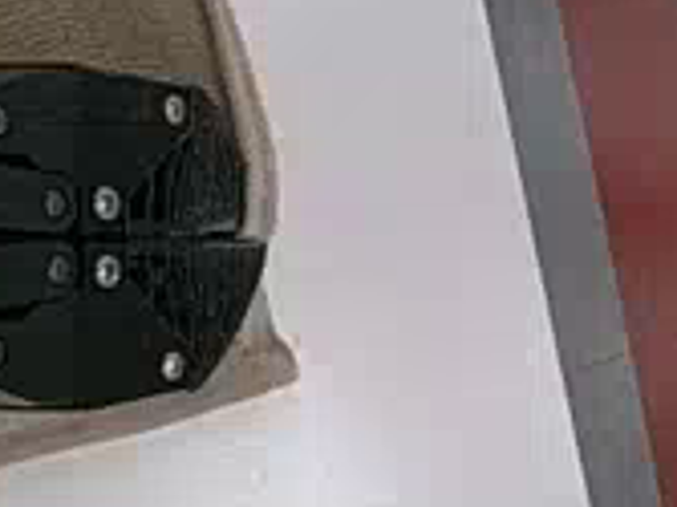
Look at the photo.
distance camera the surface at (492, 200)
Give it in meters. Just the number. 0.431
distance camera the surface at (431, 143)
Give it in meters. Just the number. 0.411
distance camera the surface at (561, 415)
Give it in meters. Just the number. 0.433
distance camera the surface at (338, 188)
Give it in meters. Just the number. 0.369
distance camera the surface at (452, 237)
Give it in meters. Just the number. 0.407
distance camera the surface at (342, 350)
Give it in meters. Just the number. 0.352
